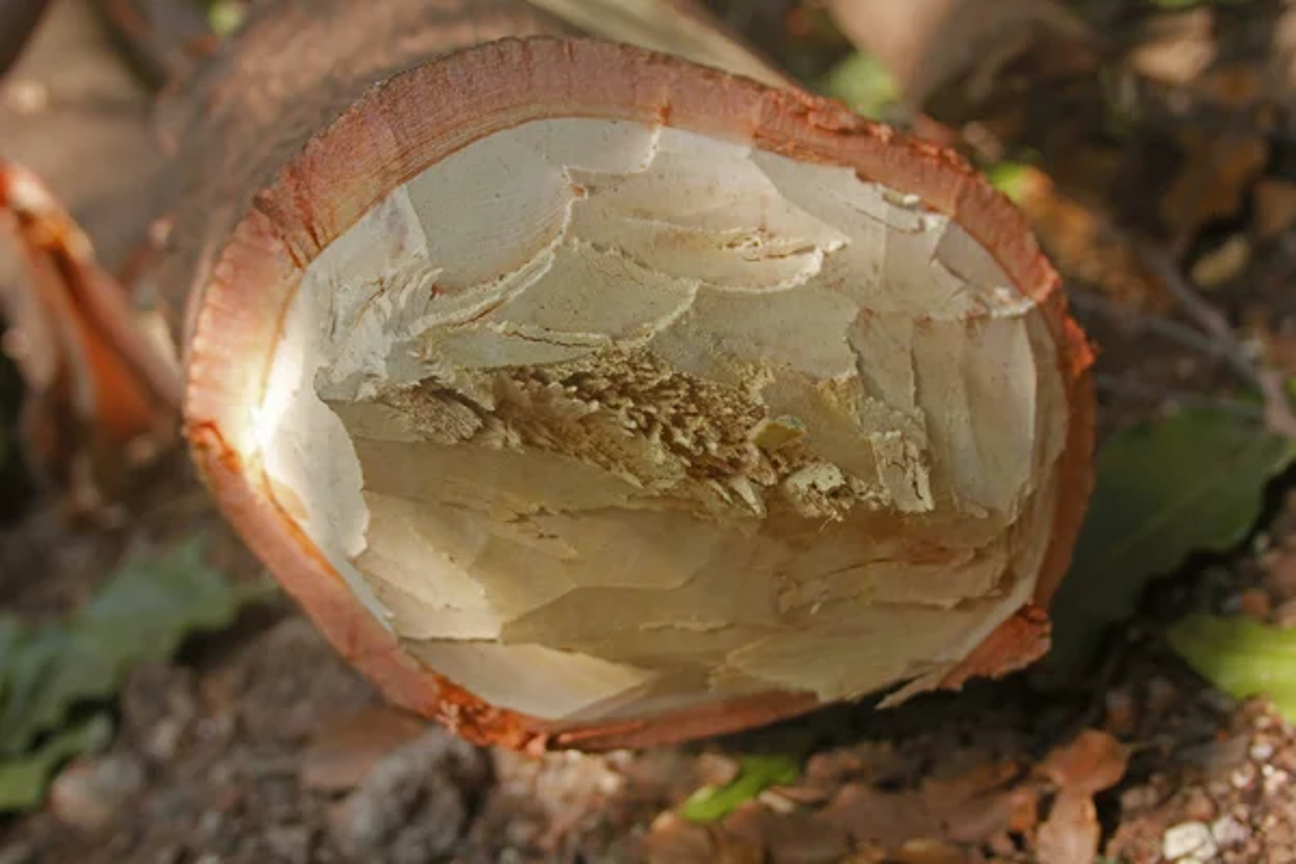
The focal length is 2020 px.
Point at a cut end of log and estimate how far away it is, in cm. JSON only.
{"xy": [640, 402], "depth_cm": 27.0}
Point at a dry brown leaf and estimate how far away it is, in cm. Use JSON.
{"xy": [932, 808], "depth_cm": 31.1}
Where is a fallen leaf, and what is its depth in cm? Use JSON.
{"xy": [1161, 515], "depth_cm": 33.6}
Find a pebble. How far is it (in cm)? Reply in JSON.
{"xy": [411, 800], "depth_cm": 33.9}
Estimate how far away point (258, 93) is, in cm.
34.0
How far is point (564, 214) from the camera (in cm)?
27.6
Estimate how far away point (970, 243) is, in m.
0.293
